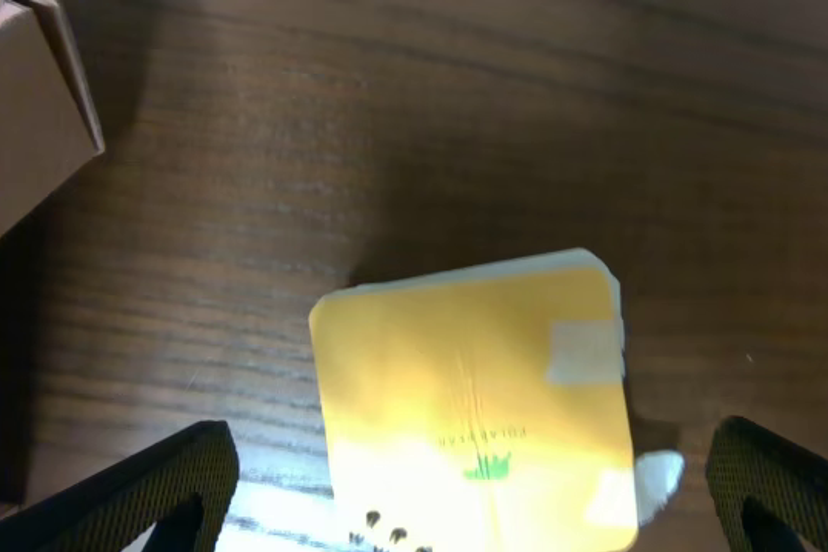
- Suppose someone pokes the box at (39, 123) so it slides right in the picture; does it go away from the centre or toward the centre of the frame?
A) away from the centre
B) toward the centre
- B) toward the centre
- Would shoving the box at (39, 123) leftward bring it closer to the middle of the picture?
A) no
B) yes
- A) no
